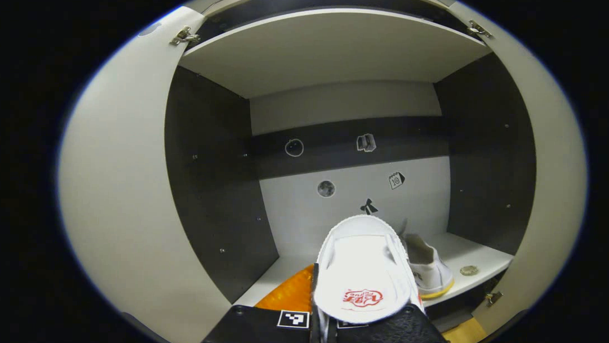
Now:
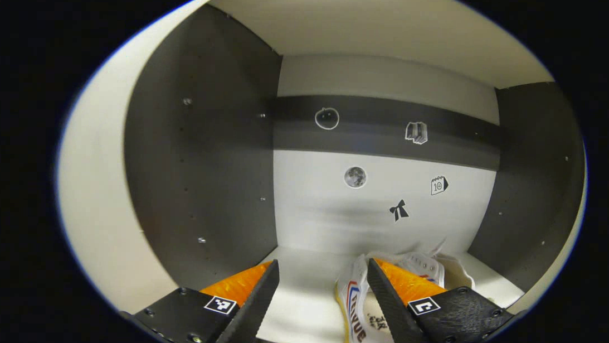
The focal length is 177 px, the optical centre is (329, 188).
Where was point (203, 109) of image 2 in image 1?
[205, 160]
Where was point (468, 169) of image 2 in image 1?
[419, 160]
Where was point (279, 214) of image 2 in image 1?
[276, 229]
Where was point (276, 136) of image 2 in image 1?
[258, 169]
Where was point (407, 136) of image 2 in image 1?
[358, 148]
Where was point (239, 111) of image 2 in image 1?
[228, 156]
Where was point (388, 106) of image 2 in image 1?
[337, 128]
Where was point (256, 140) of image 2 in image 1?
[244, 175]
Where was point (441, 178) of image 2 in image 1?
[397, 174]
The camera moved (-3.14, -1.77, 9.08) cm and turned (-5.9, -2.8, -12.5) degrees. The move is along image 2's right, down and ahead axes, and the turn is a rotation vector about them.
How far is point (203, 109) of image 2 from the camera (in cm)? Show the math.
In image 1: (205, 160)
Lens distortion: too large to triangulate
Estimated depth ~ 13.2 cm
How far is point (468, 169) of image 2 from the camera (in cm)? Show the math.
In image 1: (419, 160)
Lens distortion: too large to triangulate
Estimated depth ~ 28.5 cm
